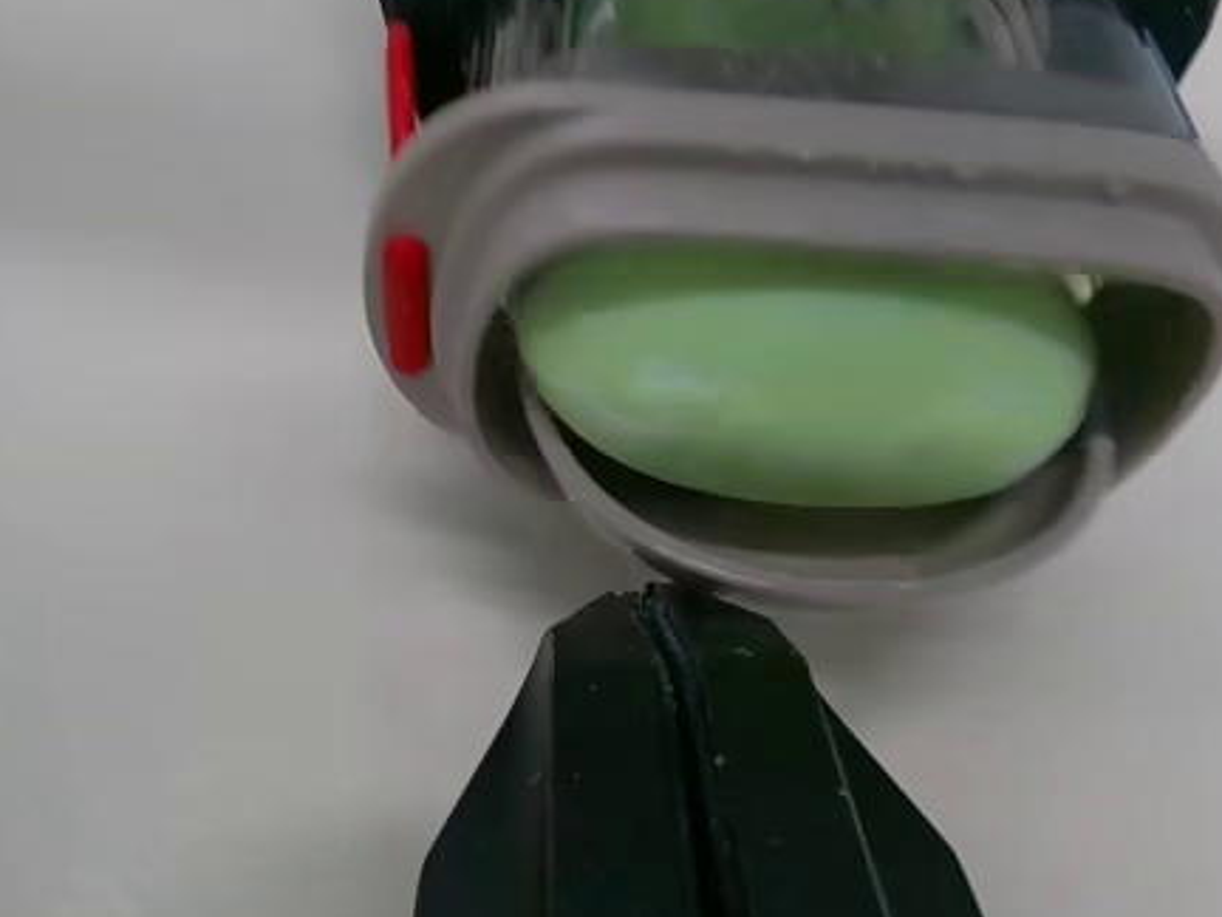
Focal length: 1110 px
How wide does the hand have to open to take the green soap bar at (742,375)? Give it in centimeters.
1.9cm.
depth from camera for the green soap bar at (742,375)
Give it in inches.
3.3in.
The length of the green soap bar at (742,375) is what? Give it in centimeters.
4.5cm.
